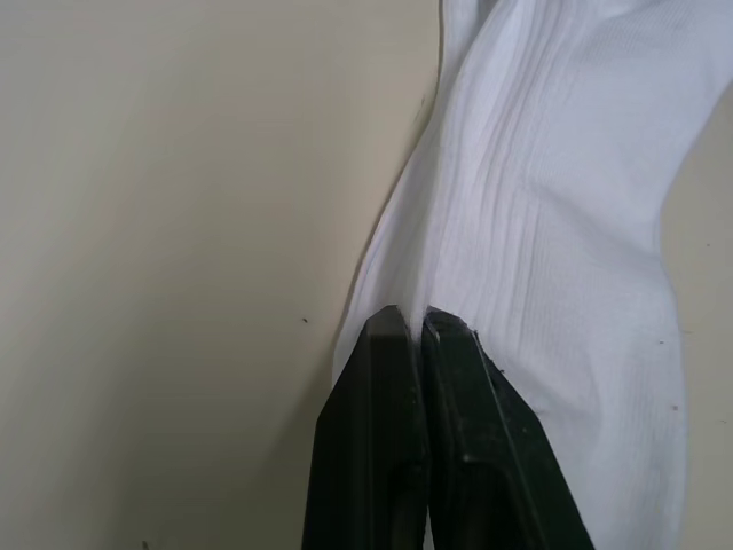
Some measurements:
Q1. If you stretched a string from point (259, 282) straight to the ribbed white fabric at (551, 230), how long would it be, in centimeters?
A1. About 7.3 centimeters.

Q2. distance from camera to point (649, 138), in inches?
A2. About 5.3 inches.

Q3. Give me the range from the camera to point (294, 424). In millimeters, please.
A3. About 99 millimeters.

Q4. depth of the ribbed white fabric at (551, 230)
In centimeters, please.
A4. About 11.3 centimeters.

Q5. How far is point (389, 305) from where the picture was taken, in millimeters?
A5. About 95 millimeters.

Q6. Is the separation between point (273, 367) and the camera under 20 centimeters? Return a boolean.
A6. True

